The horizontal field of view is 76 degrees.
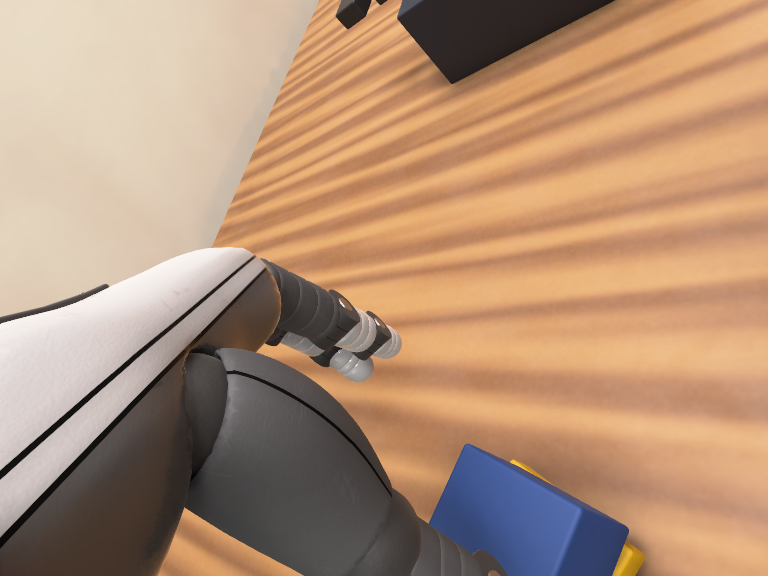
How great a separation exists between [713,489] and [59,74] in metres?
0.87

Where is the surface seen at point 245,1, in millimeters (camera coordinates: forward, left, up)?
(956, 269, 556)

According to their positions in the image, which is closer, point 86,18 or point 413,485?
point 413,485

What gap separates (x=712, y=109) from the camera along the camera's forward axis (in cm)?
29.7

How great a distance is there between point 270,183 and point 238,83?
1.009 ft

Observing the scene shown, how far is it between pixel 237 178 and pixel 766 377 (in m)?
0.83

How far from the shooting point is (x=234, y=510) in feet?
0.26

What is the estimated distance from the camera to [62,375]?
6.2cm

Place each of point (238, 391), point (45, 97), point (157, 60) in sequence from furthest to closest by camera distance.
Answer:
point (157, 60) > point (45, 97) > point (238, 391)

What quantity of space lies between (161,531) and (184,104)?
898 millimetres

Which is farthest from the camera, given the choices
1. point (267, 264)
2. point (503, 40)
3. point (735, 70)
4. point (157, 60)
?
point (157, 60)

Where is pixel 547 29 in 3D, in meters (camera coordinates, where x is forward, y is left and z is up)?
(0.435, -0.144, 0.228)

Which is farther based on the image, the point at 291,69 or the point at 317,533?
the point at 291,69

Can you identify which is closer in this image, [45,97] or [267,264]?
[267,264]

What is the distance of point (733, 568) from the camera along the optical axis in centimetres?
19.7

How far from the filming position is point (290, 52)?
1021mm

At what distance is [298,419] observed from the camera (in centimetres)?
8.4

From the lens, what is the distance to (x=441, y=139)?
480mm

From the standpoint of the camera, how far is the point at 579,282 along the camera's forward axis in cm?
30.4

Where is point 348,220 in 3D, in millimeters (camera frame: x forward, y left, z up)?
(530, 38, 73)

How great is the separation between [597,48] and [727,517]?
340mm

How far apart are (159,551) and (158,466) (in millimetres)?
12

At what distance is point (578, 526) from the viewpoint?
0.18 m
